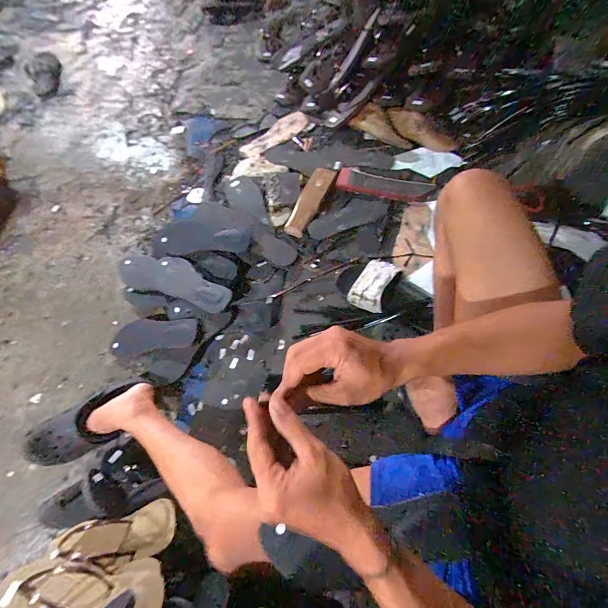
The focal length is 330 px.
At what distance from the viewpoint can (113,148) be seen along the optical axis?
41.53 inches

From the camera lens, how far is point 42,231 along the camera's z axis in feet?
3.211

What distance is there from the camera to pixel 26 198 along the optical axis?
1.038 m

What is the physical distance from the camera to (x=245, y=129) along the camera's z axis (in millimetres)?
1023

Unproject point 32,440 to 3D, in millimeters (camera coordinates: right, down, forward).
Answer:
(-521, 262, 627)

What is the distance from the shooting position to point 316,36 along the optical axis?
1.052m

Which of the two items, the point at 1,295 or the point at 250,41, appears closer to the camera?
the point at 1,295

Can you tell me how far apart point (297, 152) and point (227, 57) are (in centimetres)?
48.9

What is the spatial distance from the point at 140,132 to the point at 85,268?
508 mm

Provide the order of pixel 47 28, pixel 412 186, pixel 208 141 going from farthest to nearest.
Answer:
pixel 47 28
pixel 208 141
pixel 412 186

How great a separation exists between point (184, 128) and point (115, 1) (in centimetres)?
96.1

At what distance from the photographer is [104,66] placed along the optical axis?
1.262 metres

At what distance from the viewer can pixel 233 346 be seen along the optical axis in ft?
2.403

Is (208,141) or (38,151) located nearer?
(208,141)

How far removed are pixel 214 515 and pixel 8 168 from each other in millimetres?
1239

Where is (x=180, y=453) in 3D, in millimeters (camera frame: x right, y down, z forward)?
(-204, 247, 538)

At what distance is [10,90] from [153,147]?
717 millimetres

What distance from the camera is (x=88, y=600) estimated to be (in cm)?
40.6

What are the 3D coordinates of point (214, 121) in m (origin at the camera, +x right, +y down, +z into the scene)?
(-0.284, -0.577, 1.035)

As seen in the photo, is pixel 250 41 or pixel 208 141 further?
pixel 250 41

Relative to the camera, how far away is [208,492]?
0.478 m

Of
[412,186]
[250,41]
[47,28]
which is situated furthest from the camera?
[47,28]

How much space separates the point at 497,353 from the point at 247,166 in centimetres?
82.1
